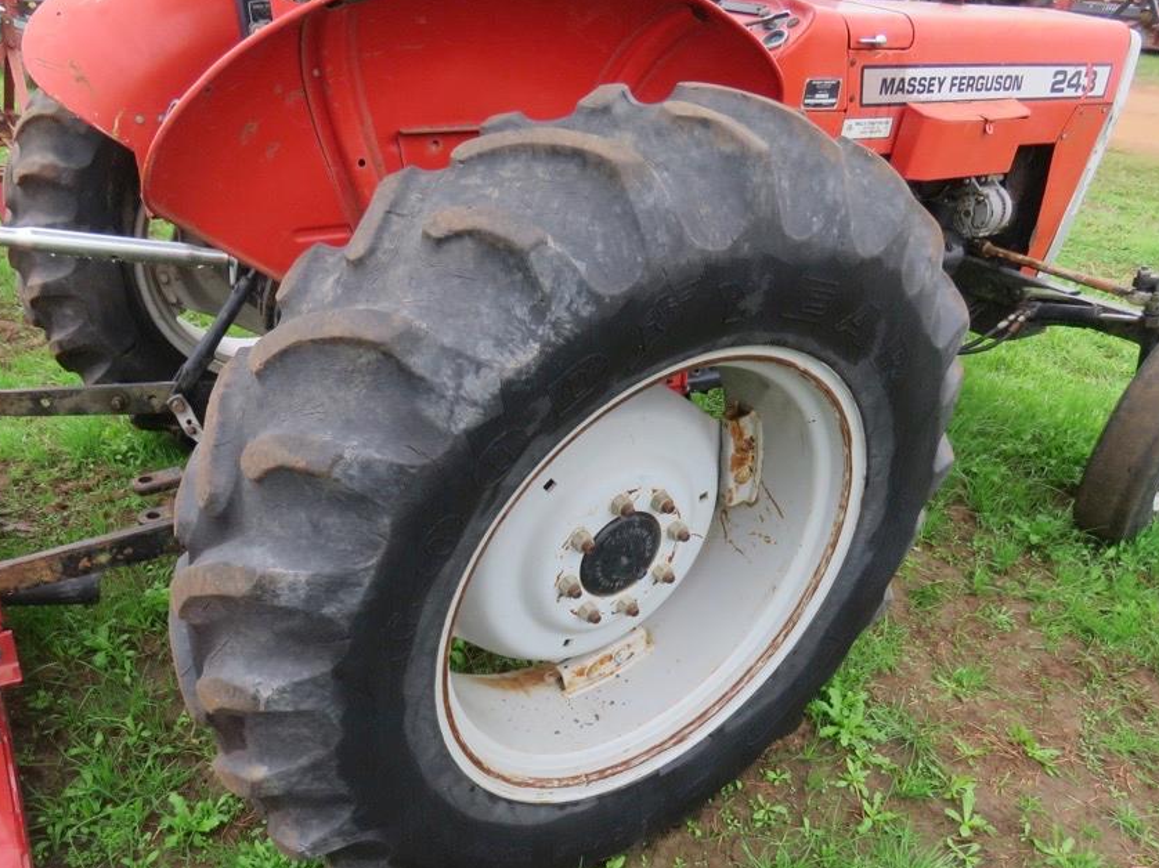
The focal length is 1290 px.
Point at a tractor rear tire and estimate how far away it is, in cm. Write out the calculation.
Pixel: (476, 430)
Edges: (238, 788), (845, 148)
Apparent span = sqrt((845 - 238)^2 + (788 - 148)^2) = 882 px
Physical span: about 124.8 cm
Depth = focal length * physical span / apparent span = 1290 * 124.8 / 882 = 182.5 cm
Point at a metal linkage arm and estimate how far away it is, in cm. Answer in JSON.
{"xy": [78, 242], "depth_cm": 216.9}
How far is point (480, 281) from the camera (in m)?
1.718
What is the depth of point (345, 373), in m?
1.719
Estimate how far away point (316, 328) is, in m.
1.716
